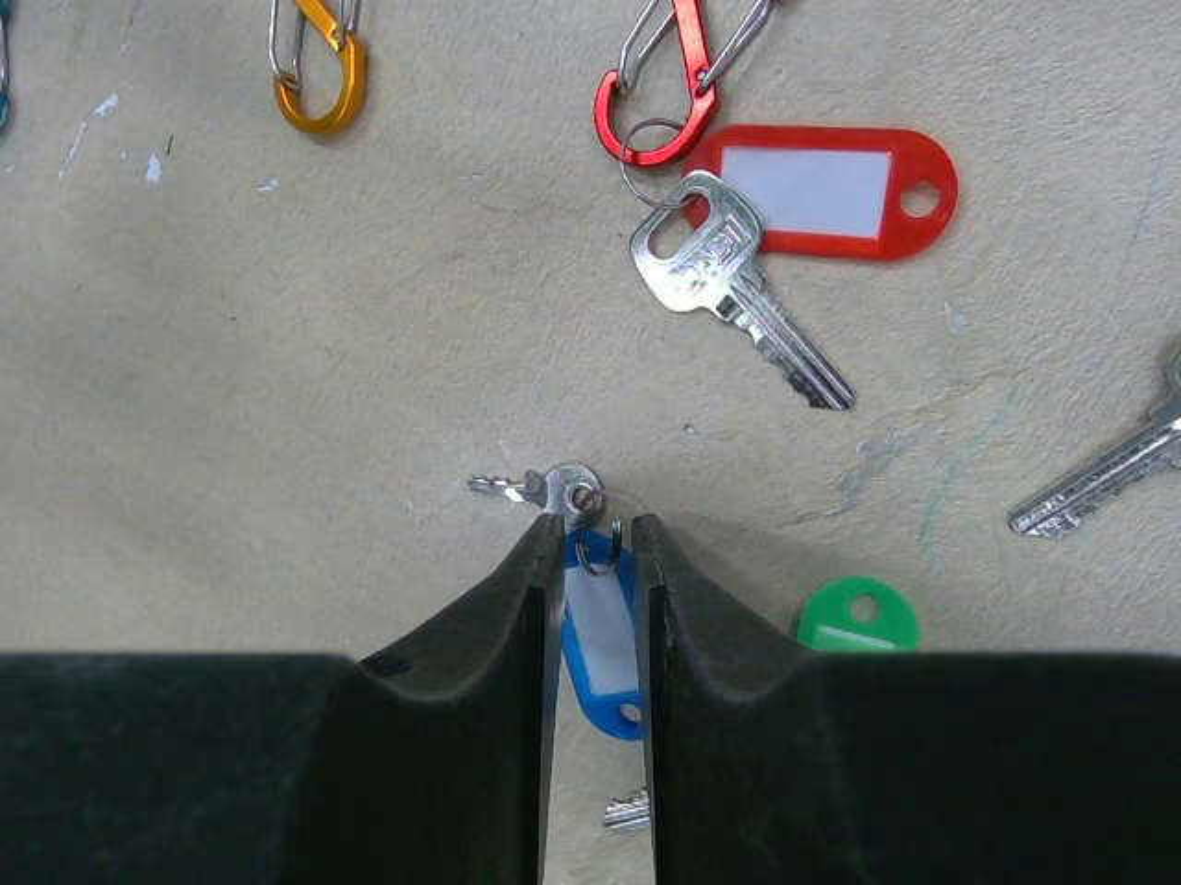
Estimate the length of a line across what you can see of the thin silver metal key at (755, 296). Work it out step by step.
Real size ≈ 4.7 cm
Edges: (657, 209), (837, 370)
Size in pixels = sqrt((837 - 657)^2 + (370 - 209)^2) = 241 px
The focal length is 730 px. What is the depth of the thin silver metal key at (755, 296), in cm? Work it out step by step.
Distance = focal length * real size / size in pixels = 730 * 4.7 / 241 = 14.2 cm
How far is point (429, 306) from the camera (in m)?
0.163
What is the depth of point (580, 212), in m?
0.149
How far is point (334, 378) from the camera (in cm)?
17.5
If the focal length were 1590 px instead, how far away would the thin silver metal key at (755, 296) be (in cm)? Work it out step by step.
Distance = focal length * real size / size in pixels = 1590 * 4.7 / 241 = 31.0 cm
